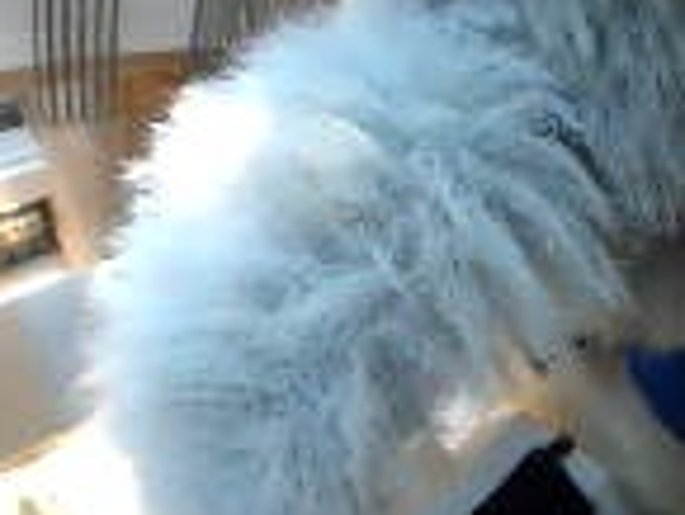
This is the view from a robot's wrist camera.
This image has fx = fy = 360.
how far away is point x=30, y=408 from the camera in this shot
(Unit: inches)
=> Approximately 86.7 in
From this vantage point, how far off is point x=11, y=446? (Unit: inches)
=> Approximately 74.9 in
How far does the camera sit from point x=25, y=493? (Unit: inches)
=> Approximately 67.9 in
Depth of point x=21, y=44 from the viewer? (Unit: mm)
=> Approximately 640 mm
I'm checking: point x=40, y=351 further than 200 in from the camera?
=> No
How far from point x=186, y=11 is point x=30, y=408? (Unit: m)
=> Approximately 3.350 m
